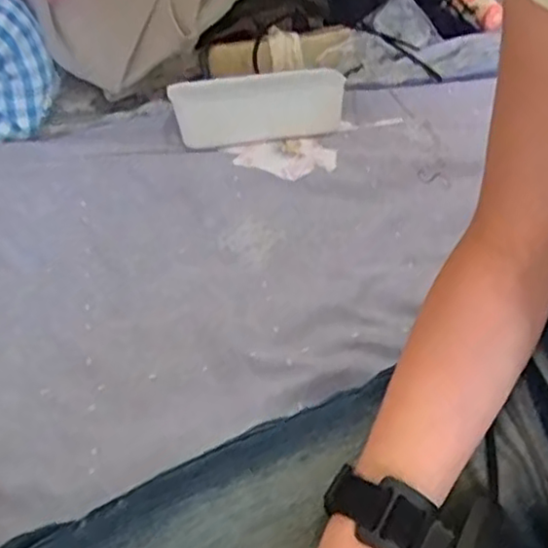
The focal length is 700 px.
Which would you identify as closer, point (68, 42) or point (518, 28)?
point (518, 28)

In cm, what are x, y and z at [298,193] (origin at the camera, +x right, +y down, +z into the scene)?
(2.8, -9.1, 78.9)

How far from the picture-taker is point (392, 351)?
0.61m

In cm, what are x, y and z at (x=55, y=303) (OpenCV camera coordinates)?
(-21.0, 2.8, 68.8)

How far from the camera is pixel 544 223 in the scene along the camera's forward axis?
38.7 cm

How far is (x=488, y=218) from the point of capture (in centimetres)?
40.3

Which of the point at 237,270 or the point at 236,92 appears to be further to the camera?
the point at 236,92

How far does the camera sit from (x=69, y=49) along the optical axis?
37.33 inches

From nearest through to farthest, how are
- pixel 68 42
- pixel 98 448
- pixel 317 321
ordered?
pixel 98 448, pixel 317 321, pixel 68 42

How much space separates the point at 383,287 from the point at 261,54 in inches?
17.77

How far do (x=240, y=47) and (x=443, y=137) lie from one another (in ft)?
1.02

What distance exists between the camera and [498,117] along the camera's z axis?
366mm

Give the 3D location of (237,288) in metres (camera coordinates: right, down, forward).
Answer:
(-0.035, 0.014, 0.687)

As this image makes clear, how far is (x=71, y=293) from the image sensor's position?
0.70m

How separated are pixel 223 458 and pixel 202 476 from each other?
18 millimetres

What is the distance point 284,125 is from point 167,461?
18.81 inches

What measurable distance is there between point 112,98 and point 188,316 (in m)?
0.45

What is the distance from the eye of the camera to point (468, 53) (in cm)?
96.9

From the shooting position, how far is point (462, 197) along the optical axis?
0.79 meters

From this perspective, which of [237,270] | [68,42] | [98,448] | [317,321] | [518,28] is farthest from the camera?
[68,42]

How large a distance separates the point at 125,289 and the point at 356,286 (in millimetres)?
228

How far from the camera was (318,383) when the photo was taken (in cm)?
59.0

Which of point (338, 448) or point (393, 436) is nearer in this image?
point (393, 436)
